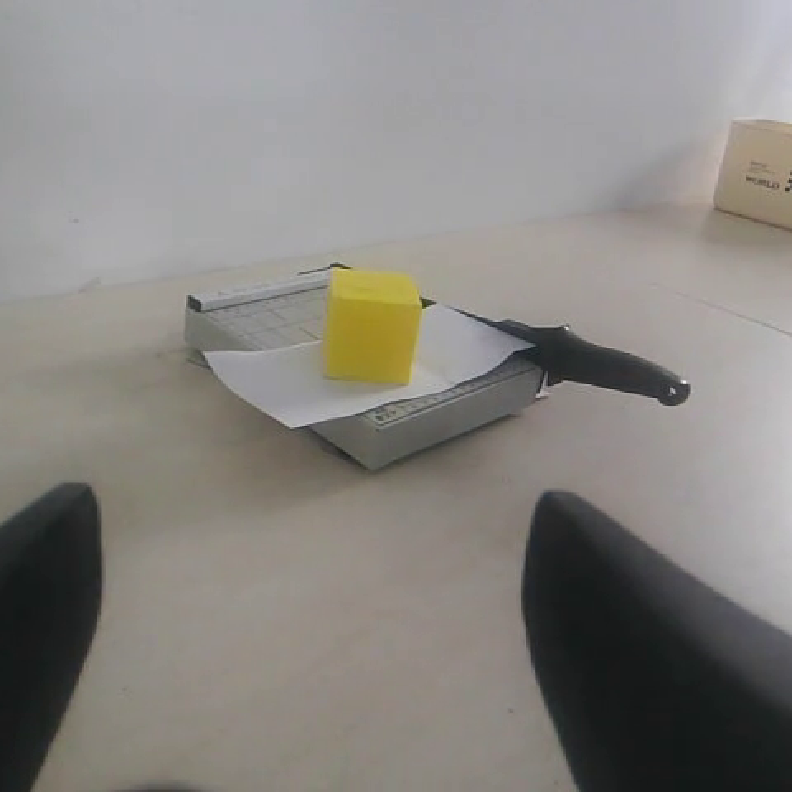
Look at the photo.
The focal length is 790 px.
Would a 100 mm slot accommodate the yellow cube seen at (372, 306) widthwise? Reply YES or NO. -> YES.
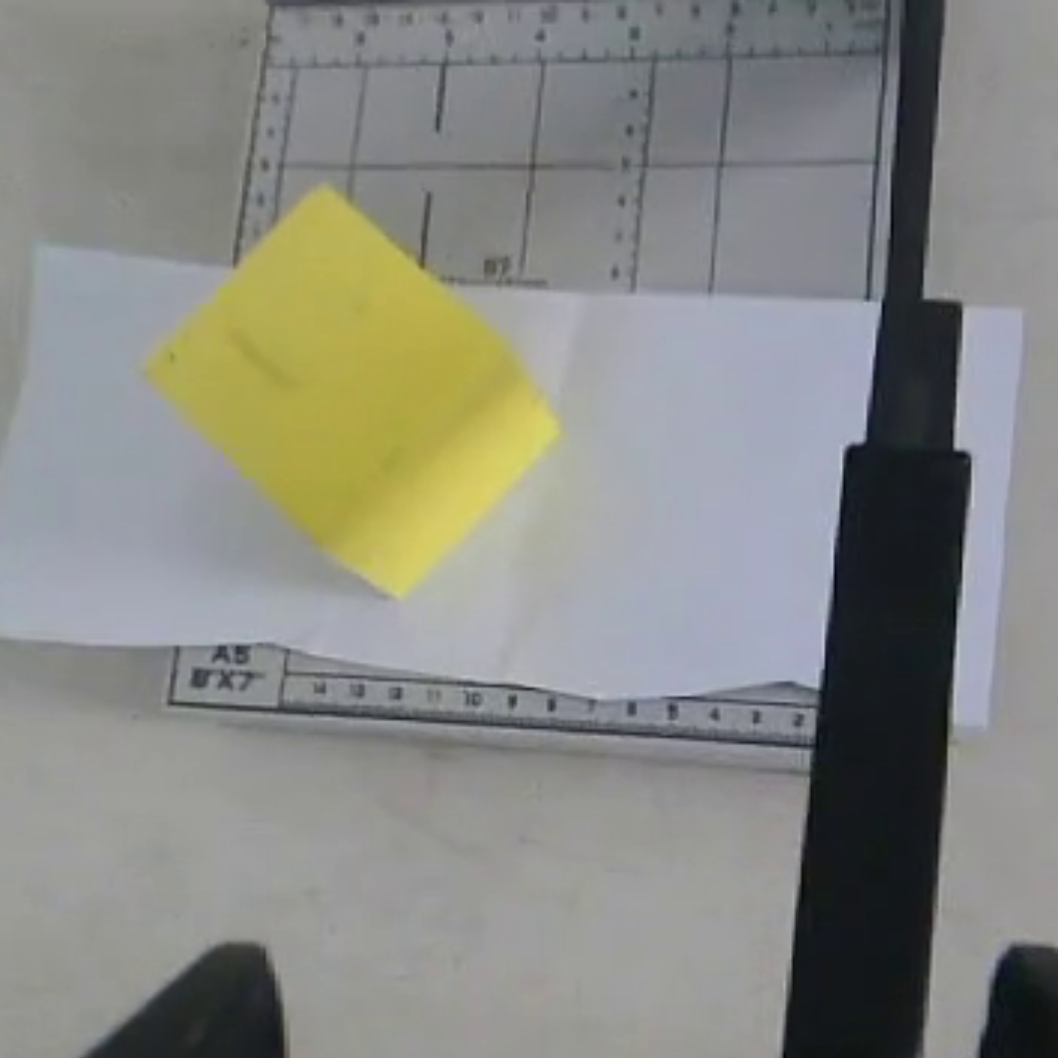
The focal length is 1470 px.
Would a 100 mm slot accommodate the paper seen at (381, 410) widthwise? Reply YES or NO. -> YES.
